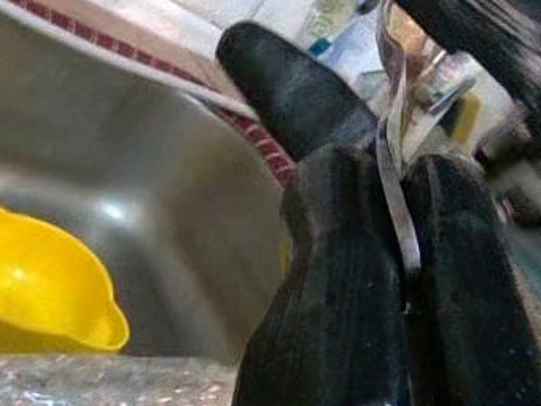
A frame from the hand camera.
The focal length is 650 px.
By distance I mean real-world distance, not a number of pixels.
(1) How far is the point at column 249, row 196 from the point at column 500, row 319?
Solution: Approx. 51.9 cm
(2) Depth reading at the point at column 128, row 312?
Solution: Approx. 54.1 cm
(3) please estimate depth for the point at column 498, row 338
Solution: Approx. 6.1 cm
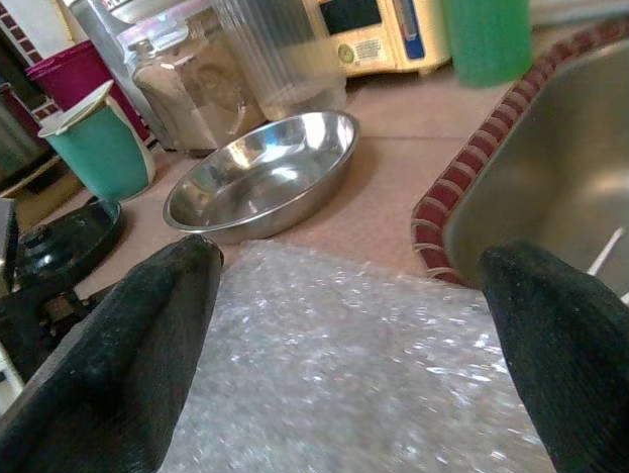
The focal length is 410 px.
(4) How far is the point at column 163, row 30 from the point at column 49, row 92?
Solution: Approx. 32.2 cm
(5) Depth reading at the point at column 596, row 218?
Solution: Approx. 36.8 cm
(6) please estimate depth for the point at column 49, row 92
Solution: Approx. 58.3 cm
